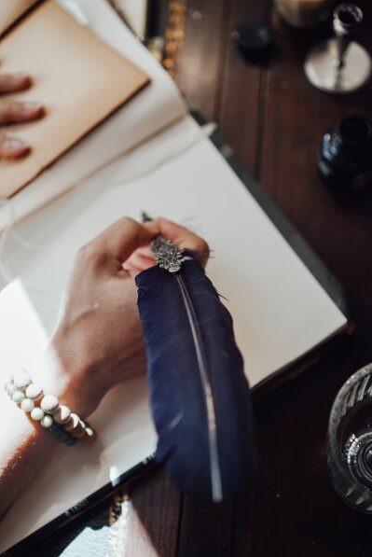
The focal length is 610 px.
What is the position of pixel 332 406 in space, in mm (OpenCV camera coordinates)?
(145, 126, 603)

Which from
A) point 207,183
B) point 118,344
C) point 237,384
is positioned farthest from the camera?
point 207,183

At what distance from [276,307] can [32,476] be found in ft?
0.93

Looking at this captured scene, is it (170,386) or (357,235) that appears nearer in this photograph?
(170,386)

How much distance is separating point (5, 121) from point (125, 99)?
0.13m

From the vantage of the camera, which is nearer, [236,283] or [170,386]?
[170,386]

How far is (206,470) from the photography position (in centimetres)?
41

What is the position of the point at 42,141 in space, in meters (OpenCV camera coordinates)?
(-0.16, -0.15, 0.67)

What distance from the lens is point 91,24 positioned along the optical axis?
73 centimetres

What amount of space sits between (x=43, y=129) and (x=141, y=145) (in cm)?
11

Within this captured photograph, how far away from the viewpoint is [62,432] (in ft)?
1.84

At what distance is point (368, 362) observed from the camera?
0.63 m

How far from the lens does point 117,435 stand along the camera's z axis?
58cm

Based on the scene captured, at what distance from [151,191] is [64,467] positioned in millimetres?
297

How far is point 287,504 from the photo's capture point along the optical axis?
58 cm

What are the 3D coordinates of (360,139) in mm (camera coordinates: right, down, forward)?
(184, -147, 646)

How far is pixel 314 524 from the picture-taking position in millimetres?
572

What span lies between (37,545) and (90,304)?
0.75 feet

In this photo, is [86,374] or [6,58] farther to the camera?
[6,58]

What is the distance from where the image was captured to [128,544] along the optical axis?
0.57 meters

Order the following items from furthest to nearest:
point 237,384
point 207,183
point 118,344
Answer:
point 207,183, point 118,344, point 237,384

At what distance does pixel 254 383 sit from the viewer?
59 centimetres

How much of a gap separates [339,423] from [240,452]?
212 millimetres
